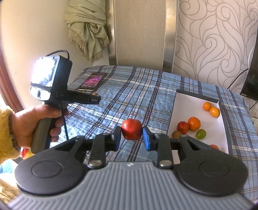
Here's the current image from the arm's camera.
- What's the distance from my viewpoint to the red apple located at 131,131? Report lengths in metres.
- Approx. 0.13 m.
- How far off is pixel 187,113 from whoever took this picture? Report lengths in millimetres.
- Approx. 351 mm.
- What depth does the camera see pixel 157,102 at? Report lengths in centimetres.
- Approx. 40 cm.
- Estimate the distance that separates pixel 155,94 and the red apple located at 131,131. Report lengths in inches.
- Approx. 13 in.
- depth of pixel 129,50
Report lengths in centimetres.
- Approx. 65 cm.
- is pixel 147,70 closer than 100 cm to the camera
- Yes.
